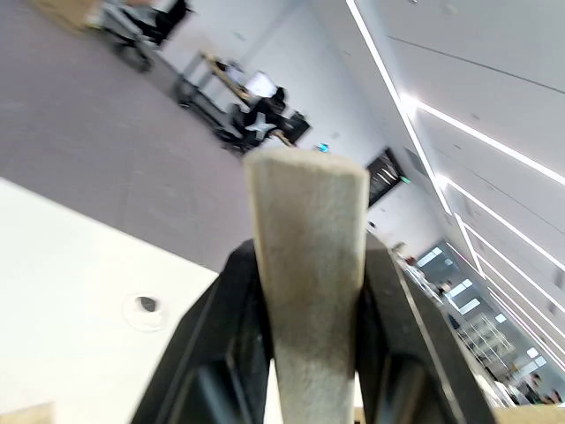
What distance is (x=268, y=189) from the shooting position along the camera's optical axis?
0.191ft

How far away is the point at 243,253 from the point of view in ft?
0.24

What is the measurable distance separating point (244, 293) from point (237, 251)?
0.053 feet

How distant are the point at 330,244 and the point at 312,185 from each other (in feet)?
0.05

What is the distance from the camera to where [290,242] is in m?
0.06

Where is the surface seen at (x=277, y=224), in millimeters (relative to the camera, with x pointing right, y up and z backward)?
(-5, 0, -60)

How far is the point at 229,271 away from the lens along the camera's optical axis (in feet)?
0.23

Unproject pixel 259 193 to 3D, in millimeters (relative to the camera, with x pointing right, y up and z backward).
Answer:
(-9, 7, -59)

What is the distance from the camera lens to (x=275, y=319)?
0.07m

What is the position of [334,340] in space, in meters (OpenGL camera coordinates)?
(0.009, -0.031, -0.071)

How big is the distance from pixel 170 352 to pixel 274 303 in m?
0.03

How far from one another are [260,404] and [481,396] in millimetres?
47

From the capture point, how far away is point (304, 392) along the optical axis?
0.257 ft

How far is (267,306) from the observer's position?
68 millimetres

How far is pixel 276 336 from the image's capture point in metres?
0.07

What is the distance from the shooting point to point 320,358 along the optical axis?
0.07m

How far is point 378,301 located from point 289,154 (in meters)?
0.04
